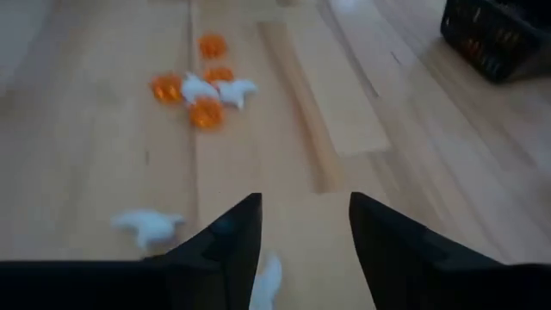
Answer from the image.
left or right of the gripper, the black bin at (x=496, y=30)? Right
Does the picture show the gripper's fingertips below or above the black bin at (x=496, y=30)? Below
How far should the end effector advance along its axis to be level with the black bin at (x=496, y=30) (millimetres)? Approx. 149 millimetres
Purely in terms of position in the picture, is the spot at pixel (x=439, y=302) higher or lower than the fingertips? Lower
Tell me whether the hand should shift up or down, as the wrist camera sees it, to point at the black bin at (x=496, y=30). Up
